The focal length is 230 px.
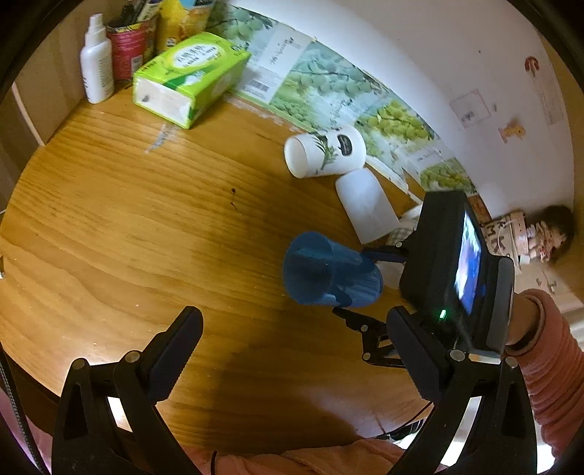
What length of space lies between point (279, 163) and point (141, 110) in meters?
0.198

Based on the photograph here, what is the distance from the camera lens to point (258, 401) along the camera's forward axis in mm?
193

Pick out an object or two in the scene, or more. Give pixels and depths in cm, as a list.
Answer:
- wooden table [128, 219]: 17.4 cm
- blue cup [329, 270]: 20.0 cm
- green tissue pack [190, 77]: 16.6 cm
- plain white cup [365, 205]: 26.2 cm

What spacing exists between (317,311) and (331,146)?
0.190 meters

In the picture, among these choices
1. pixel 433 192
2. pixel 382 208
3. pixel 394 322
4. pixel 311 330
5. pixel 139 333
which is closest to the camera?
pixel 394 322

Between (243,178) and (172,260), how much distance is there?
11.8cm

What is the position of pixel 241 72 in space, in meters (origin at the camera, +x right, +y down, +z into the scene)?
(-0.071, -0.238, 0.238)

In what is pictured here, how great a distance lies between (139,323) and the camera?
0.161m

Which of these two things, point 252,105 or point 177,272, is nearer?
point 177,272

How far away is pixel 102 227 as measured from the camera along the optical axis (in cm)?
15.9

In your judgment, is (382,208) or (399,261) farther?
(382,208)

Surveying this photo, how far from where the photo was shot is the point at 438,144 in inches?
13.86

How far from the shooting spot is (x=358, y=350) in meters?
0.265

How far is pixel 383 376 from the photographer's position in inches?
10.88

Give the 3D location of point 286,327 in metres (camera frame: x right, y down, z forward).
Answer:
(-0.007, 0.089, 0.227)

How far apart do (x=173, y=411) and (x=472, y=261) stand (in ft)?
0.900

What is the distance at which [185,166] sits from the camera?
0.696 feet

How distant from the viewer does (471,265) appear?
9.8 centimetres
